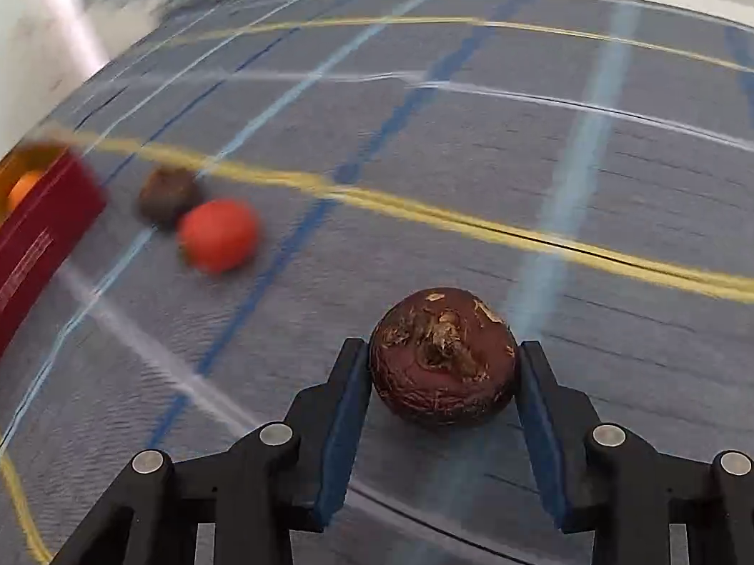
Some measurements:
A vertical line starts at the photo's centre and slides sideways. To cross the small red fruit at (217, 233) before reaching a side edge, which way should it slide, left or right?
left
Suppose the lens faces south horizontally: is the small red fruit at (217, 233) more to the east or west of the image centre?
east
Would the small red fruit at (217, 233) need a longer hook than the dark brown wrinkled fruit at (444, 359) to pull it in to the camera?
yes
